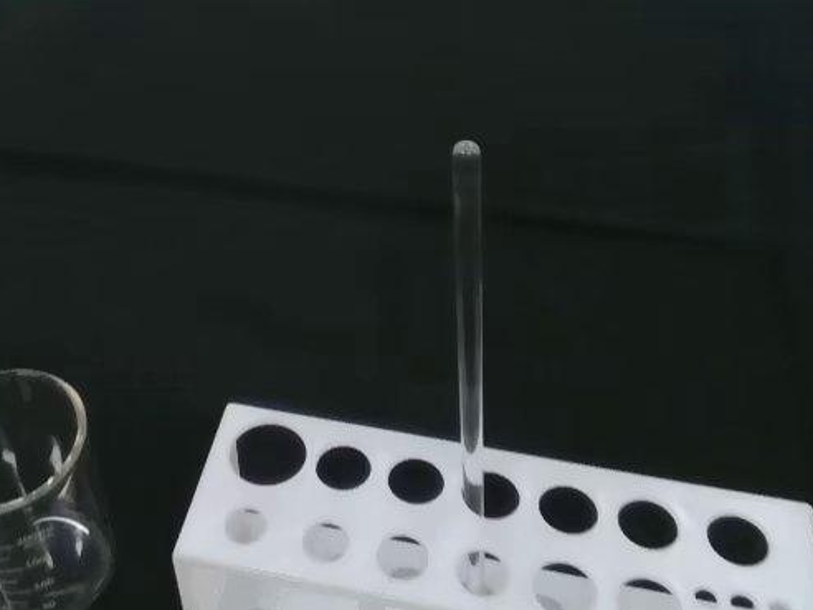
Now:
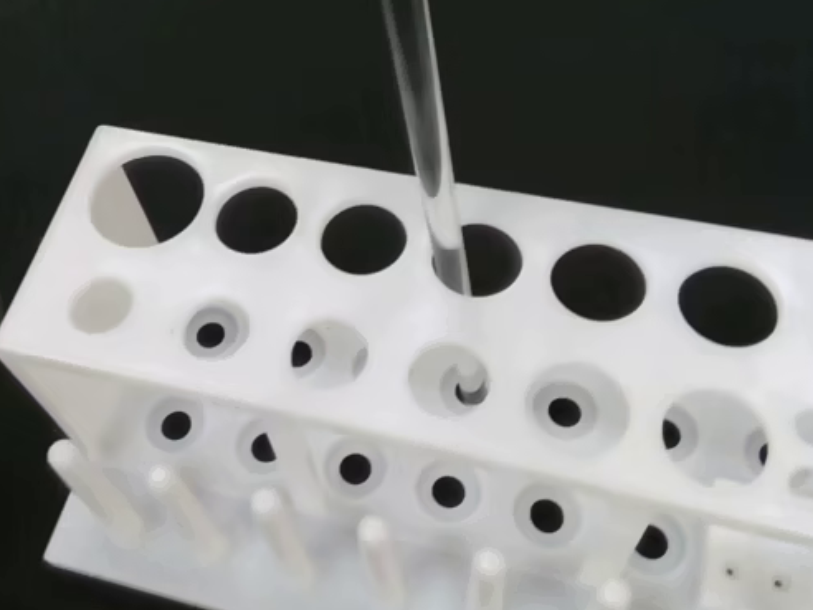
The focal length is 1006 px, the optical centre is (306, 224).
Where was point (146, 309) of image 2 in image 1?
[277, 528]
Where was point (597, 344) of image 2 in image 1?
[571, 549]
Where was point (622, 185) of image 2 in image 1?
[564, 454]
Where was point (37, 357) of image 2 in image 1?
[206, 562]
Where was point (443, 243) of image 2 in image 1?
[474, 483]
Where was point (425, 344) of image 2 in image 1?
[464, 550]
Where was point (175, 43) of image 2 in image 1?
[232, 343]
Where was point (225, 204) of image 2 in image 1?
[320, 457]
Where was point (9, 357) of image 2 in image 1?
[183, 563]
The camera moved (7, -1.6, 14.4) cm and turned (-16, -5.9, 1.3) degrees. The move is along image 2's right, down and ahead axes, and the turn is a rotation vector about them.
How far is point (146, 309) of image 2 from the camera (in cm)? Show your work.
Match in image 1: (277, 528)
Lens distortion: small
Corrected for the turn = (277, 528) rotated by (16, 5.9, -1.3) degrees = (384, 238)
Parallax in x = 384 - 146 = 238 px
Pixels from centre = 384 - 306 = 78 px
Depth = (focal length * move right - pixels from centre * move ahead) / parallax = (1006 * 7 - 78 * 14.4) / 238 = (7042 - 1123.2) / 238 = 5918.8 / 238 = 24.9 cm
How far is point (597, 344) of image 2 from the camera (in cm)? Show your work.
Match in image 1: (571, 549)
Lens distortion: small
Corrected for the turn = (571, 549) rotated by (16, 5.9, -1.3) degrees = (674, 256)
Parallax in y = 256 - 344 = -88 px
Pixels from centre = 256 - 224 = 32 px
Depth = (focal length * move down - pixels from centre * move ahead) / parallax = (1006 * (-1.6) - 32 * 14.4) / (-88) = (-1609.6 - 460.8) / (-88) = -2070.4 / (-88) = 23.5 cm
